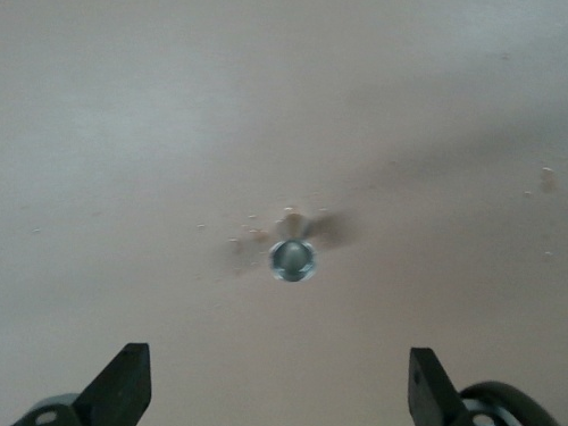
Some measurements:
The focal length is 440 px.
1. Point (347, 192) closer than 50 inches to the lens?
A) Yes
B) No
A
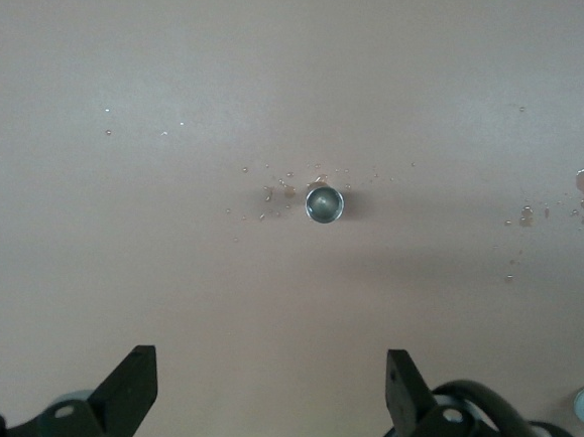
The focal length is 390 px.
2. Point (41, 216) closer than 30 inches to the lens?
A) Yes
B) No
A
